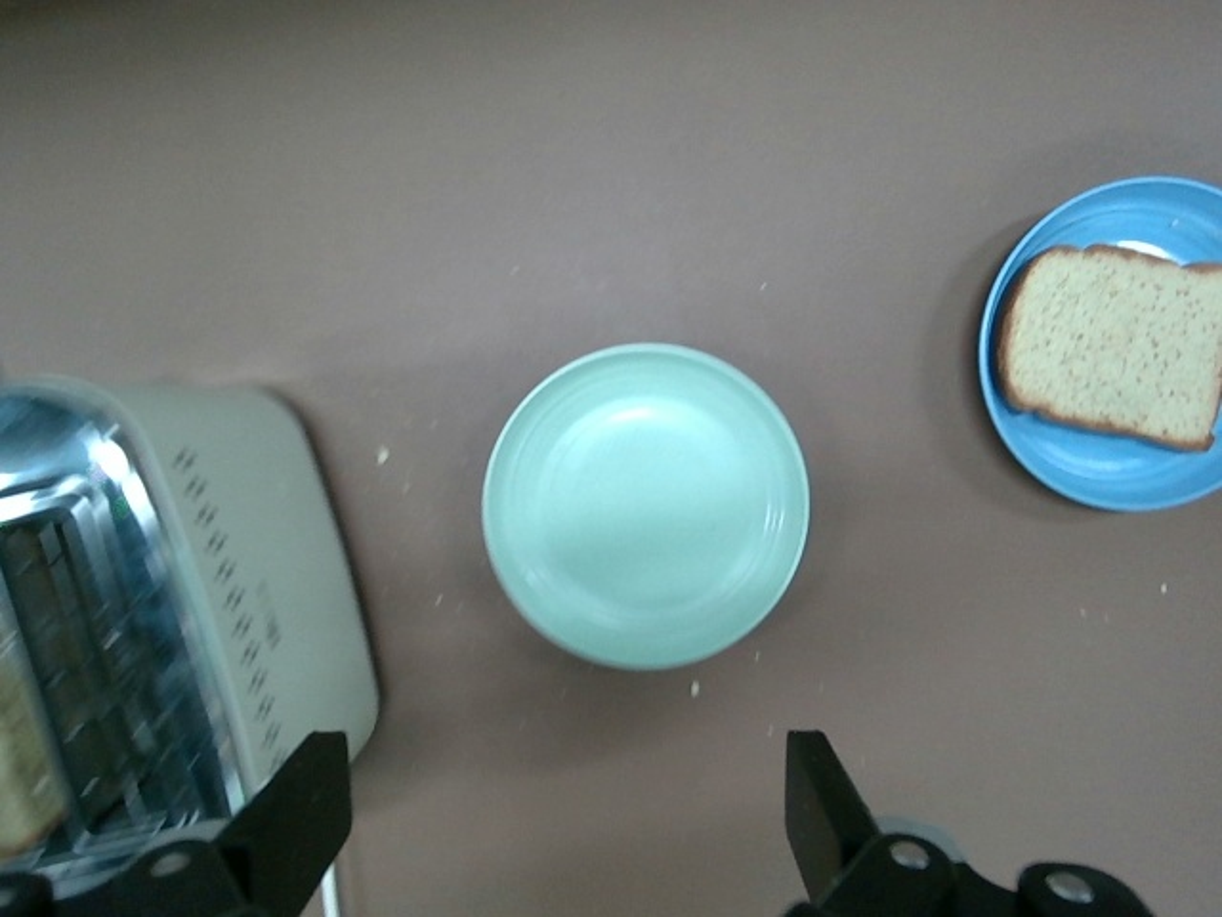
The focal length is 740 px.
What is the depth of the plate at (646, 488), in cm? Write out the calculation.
Physical size ≈ 19.9 cm
Opposite edges: (484, 506), (808, 506)
Apparent size = 808 − 484 = 324 px
Depth = focal length × physical size / apparent size = 740 × 19.9 / 324 = 45.5 cm
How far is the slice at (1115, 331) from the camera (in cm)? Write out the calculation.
Physical size ≈ 10.7 cm
Opposite edges: (1100, 430), (1129, 251)
Apparent size = √((1129 − 1100)² + (430 − 251)²) = 181 px
Depth = focal length × physical size / apparent size = 740 × 10.7 / 181 = 43.7 cm
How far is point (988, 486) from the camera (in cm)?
47.5
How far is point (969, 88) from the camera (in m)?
0.451
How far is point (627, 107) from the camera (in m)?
0.453
